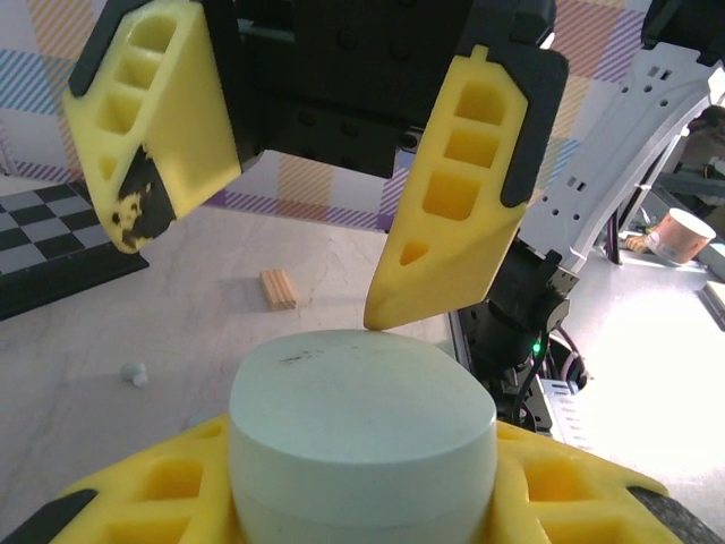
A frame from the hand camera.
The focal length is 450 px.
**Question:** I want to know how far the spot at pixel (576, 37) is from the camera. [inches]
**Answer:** About 23.4 inches.

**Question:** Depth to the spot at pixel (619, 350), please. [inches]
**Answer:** About 21.7 inches.

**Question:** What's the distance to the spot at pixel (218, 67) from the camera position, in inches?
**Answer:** About 4.9 inches.

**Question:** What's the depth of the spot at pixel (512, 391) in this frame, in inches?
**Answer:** About 17.9 inches.

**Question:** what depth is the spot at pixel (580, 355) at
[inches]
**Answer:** About 20.4 inches.

